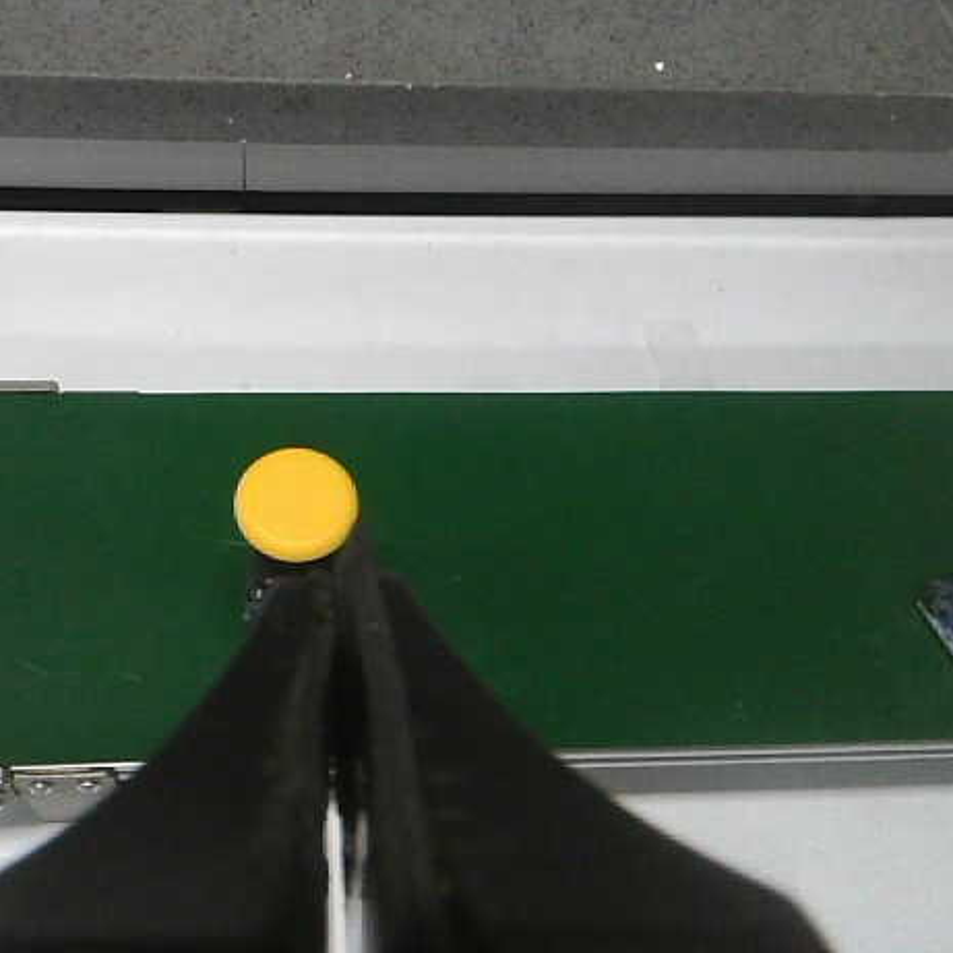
The yellow button @ (294, 503) is approximately 4 cm in width.
